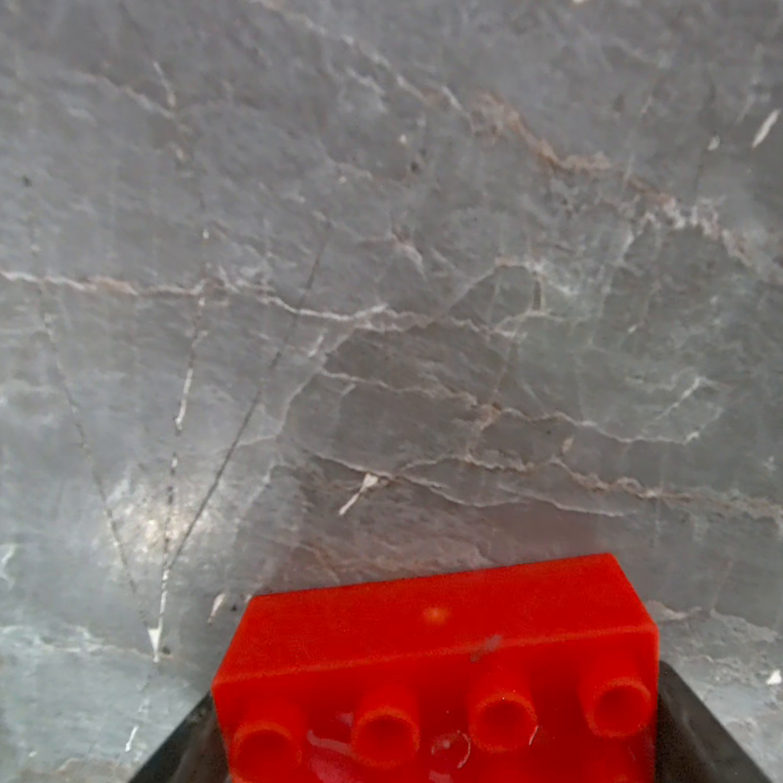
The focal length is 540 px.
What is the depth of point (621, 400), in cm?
8.8
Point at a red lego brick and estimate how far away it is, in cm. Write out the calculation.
Position in the image: (424, 707)
Edges: (227, 743), (655, 683)
Span in pixels = √((655 − 227)² + (743 − 683)²) = 432 px
Physical span ≈ 5.8 cm
Depth = focal length × physical span / span in pixels = 540 × 5.8 / 432 = 7.2 cm
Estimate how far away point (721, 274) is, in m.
0.084
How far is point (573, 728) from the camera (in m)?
0.076
